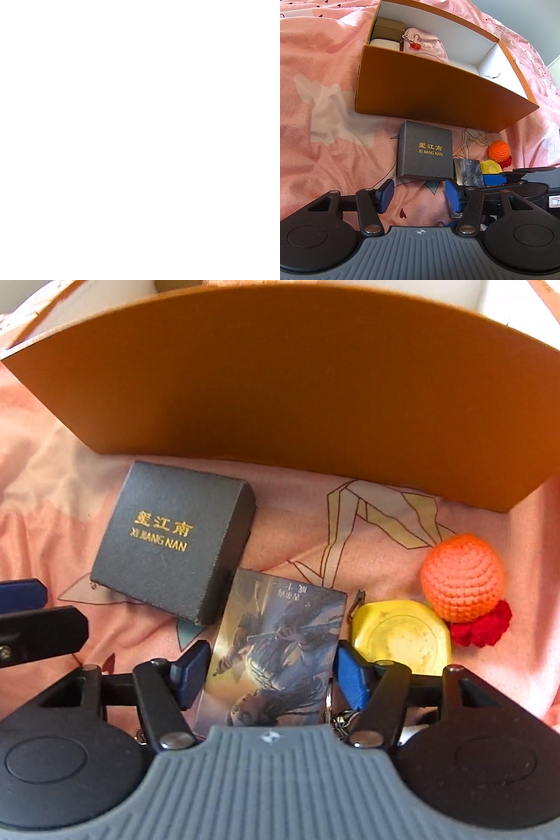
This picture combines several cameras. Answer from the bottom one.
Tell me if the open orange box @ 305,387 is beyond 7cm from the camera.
yep
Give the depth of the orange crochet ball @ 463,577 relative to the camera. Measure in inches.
4.9in
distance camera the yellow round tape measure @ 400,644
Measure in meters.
0.140m
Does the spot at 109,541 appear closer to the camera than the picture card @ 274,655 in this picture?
nope
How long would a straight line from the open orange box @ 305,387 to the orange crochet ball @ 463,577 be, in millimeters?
103mm
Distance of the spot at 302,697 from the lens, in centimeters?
11.9cm
